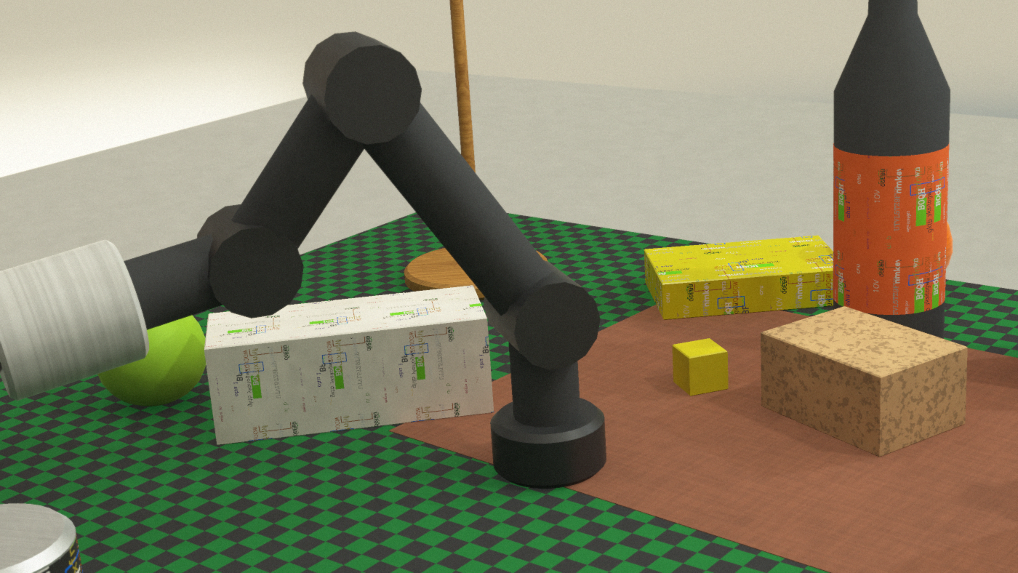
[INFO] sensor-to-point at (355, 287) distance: 1.297 m
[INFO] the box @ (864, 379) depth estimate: 0.909 m
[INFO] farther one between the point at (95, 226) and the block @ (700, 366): the point at (95, 226)
